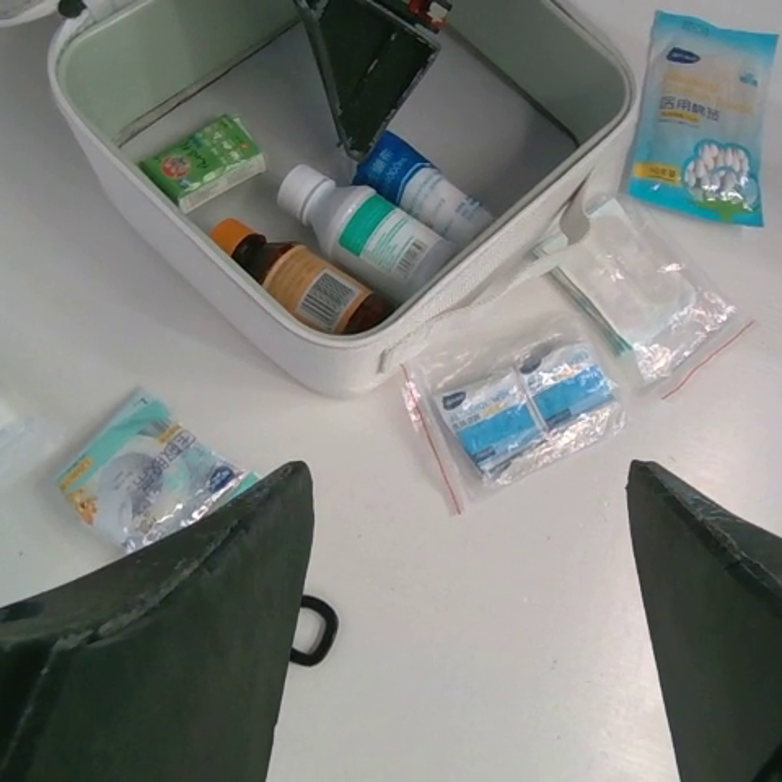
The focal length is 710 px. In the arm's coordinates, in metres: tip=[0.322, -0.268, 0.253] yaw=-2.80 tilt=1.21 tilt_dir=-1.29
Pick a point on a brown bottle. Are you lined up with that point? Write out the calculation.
Brown bottle: pixel (328, 300)
Where the gripper would land if it went straight down: (404, 570)
Error right in the image ≈ -0.044 m
Error up in the image ≈ 0.129 m
Image right, in the arm's axes = (cos(yaw), sin(yaw)) = (cos(-2.80), sin(-2.80)) = (-0.942, -0.335)
Image up, in the arm's axes = (-sin(yaw), cos(yaw)) = (0.335, -0.942)
Move = error right × image right + error up × image up = -0.044 × (-0.942, -0.335) + 0.129 × (0.335, -0.942) = (0.085, -0.107) m
Goal = tip + move = (0.322, -0.268) + (0.085, -0.107) = (0.407, -0.375) m
Length of the move = √(0.085² + (-0.107)²) = 0.137 m
Lined up (within 0.02 m)? 0.137 ≥ 0.02, so no
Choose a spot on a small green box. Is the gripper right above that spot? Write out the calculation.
Small green box: pixel (212, 162)
Where the gripper would land if it went straight down: (404, 570)
Error right in the image ≈ -0.114 m
Error up in the image ≈ 0.219 m
Image right, in the arm's axes = (cos(yaw), sin(yaw)) = (cos(-2.80), sin(-2.80)) = (-0.942, -0.335)
Image up, in the arm's axes = (-sin(yaw), cos(yaw)) = (0.335, -0.942)
Move = error right × image right + error up × image up = -0.114 × (-0.942, -0.335) + 0.219 × (0.335, -0.942) = (0.181, -0.168) m
Goal = tip + move = (0.322, -0.268) + (0.181, -0.168) = (0.503, -0.436) m
Length of the move = √(0.181² + (-0.168)²) = 0.247 m
Lined up (within 0.02 m)? 0.247 ≥ 0.02, so no
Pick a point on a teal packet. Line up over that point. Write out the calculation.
Teal packet: pixel (696, 150)
Where the gripper would land if it went straight down: (404, 570)
Error right in the image ≈ 0.191 m
Error up in the image ≈ 0.277 m
Image right, in the arm's axes = (cos(yaw), sin(yaw)) = (cos(-2.80), sin(-2.80)) = (-0.942, -0.335)
Image up, in the arm's axes = (-sin(yaw), cos(yaw)) = (0.335, -0.942)
Move = error right × image right + error up × image up = 0.191 × (-0.942, -0.335) + 0.277 × (0.335, -0.942) = (-0.087, -0.325) m
Goal = tip + move = (0.322, -0.268) + (-0.087, -0.325) = (0.235, -0.593) m
Length of the move = √((-0.087)² + (-0.325)²) = 0.336 m
Already lined up (within 0.02 m)? 0.336 ≥ 0.02, so no
